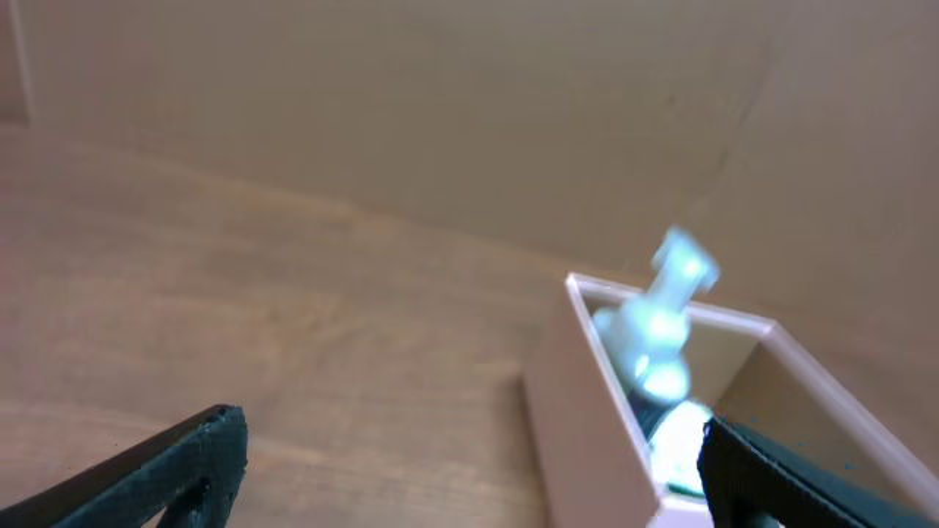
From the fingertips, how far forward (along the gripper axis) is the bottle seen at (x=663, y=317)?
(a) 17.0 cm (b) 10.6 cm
a
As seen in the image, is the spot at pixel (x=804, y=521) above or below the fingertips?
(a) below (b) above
a
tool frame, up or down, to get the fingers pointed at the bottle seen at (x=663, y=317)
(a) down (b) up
a
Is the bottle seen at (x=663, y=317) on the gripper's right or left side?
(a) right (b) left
a
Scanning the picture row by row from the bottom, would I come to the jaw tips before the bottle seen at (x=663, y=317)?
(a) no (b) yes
b
